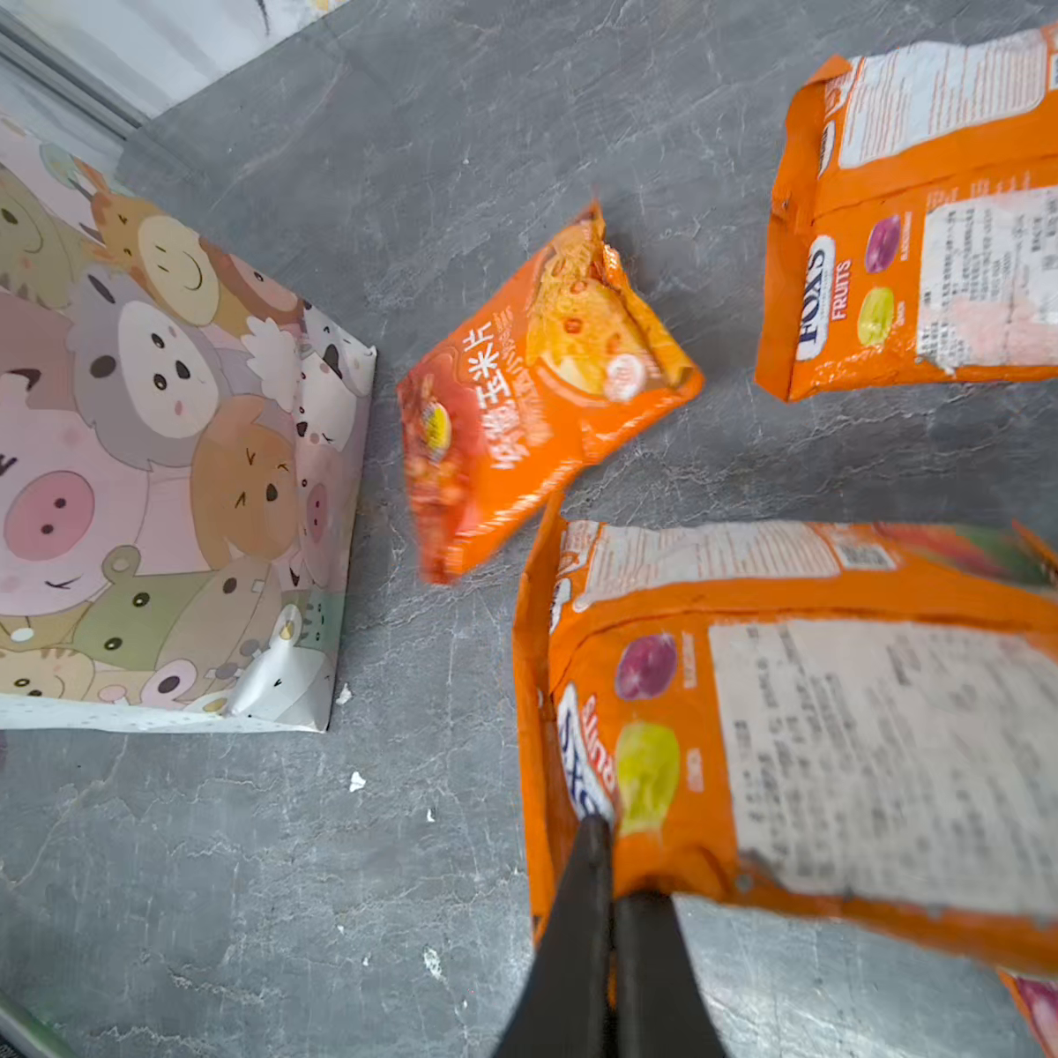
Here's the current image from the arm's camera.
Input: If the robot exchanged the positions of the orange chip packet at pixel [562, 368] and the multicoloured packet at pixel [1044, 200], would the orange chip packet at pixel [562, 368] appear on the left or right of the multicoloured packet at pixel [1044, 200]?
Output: right
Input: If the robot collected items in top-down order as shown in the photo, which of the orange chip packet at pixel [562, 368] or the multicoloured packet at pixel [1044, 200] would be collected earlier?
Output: the multicoloured packet
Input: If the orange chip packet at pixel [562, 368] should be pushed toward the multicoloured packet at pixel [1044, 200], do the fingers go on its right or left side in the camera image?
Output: left
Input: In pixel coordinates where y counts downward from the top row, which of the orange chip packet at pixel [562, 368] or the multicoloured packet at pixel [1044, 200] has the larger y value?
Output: the orange chip packet
